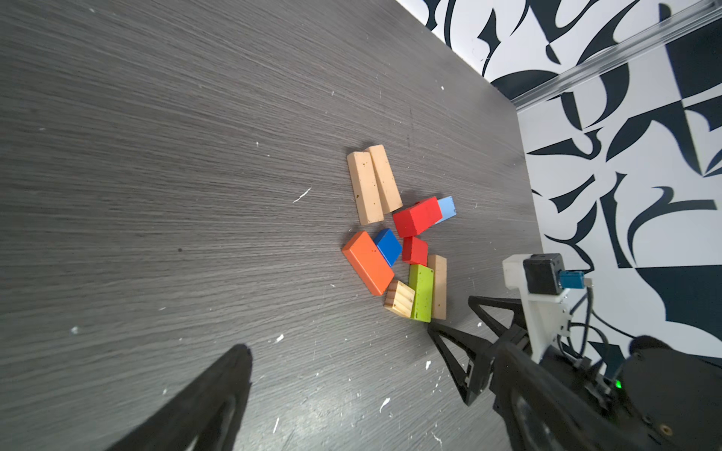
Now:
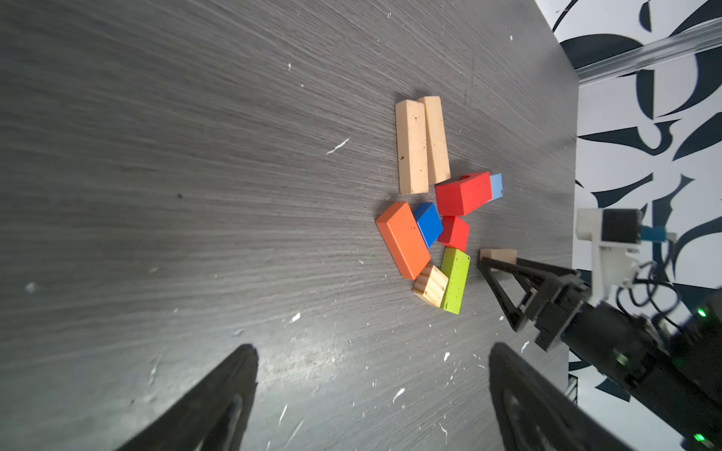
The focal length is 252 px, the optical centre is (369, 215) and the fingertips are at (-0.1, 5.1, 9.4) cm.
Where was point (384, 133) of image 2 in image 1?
[340, 179]
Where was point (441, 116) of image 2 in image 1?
[386, 159]
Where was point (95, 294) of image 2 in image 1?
[120, 331]
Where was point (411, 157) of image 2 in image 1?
[364, 195]
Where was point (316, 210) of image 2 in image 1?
[288, 247]
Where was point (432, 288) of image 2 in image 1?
[400, 300]
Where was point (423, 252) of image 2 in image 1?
[386, 271]
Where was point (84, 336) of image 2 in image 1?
[112, 365]
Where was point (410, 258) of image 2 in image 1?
[375, 277]
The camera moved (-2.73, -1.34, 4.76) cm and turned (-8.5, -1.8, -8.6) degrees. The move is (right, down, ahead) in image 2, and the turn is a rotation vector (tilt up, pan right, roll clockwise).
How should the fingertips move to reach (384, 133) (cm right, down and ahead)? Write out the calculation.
In image 1: (340, 179)
Lens distortion: small
Without the rotation = (340, 179) rotated by (8.5, 1.8, 8.6) degrees = (356, 137)
Parallax in x = 356 - 384 = -28 px
Pixels from centre = 356 - 369 = -13 px
Depth = (focal length · move right - pixels from centre · move ahead) / parallax = (252 · (-2.73) - (-13) · 4.76) / (-28) = (-687.96 - (-61.88)) / (-28) = -626.08 / (-28) = 22.4 cm
Right of the camera ≈ 1.4 cm
Down from the camera ≈ -6.8 cm
Offset = (right, down, depth) - fingertips = (1.4, -6.8, 22.4) - (-0.1, 5.1, 9.4) = (1.5, -11.9, 13.0) cm
Between the fingers? no
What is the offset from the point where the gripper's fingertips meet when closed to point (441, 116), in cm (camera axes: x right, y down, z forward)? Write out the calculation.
In image 1: (386, 159)
Lens distortion: small
Without the rotation = (386, 159) rotated by (8.5, 1.8, 8.6) degrees = (406, 122)
Parallax in x = 406 - 441 = -35 px
Pixels from centre = 406 - 369 = 37 px
Depth = (focal length · move right - pixels from centre · move ahead) / parallax = (252 · (-2.73) - 37 · 4.76) / (-35) = (-687.96 - 176.12) / (-35) = -864.08 / (-35) = 24.7 cm
Right of the camera ≈ 7.0 cm
Down from the camera ≈ -9.0 cm
Offset = (right, down, depth) - fingertips = (7.0, -9.0, 24.7) - (-0.1, 5.1, 9.4) = (7.1, -14.1, 15.3) cm
Between the fingers? no
